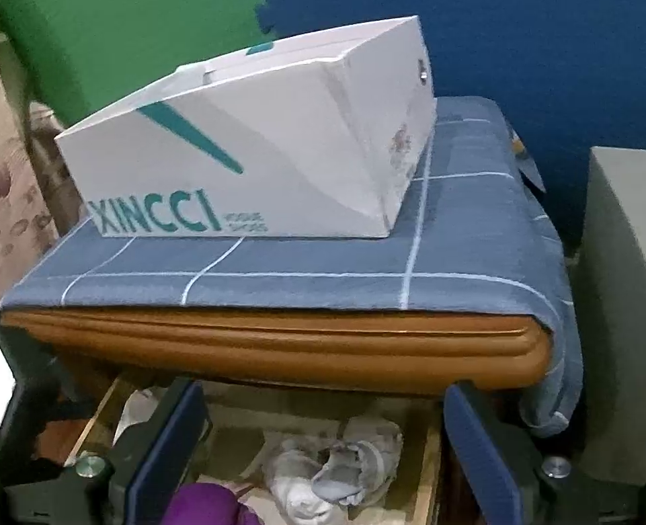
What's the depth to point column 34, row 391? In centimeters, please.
19.3 centimeters.
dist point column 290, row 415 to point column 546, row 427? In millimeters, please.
267 millimeters.
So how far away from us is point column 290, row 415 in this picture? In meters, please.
0.424 meters.
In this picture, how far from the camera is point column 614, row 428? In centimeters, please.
24.3 centimeters.
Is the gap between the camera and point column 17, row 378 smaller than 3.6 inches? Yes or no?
No.
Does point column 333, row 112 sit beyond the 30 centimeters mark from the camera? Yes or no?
No.
